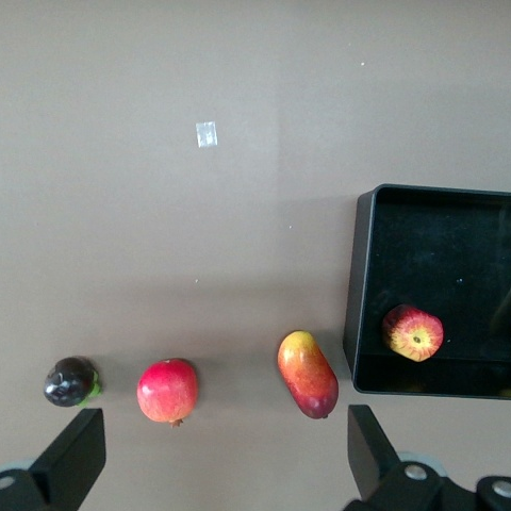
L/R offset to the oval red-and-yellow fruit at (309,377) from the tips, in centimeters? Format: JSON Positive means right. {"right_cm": 8.0}
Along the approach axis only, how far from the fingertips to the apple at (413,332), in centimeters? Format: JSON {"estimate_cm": 34.1}
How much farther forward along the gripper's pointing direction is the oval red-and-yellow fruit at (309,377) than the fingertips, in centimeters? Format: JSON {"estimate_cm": 35.4}
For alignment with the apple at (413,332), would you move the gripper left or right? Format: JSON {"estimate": "right"}
